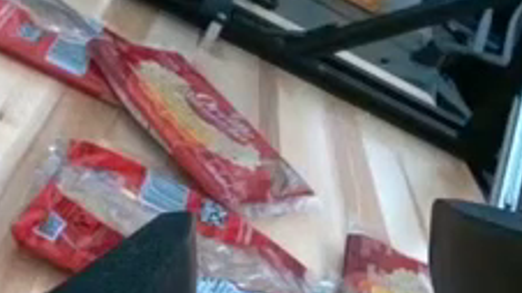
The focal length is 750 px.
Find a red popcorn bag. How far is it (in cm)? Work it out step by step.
Location: (225, 155)
Edge pixels: (108, 38), (280, 209)
Span in pixels = sqrt((280 - 108)^2 + (209 - 38)^2) = 243 px
Physical span: about 17.7 cm
Distance = focal length * physical span / span in pixels = 750 * 17.7 / 243 = 54.6 cm
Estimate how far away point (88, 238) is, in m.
0.37
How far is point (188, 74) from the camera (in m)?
0.59
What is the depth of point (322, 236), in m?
0.52
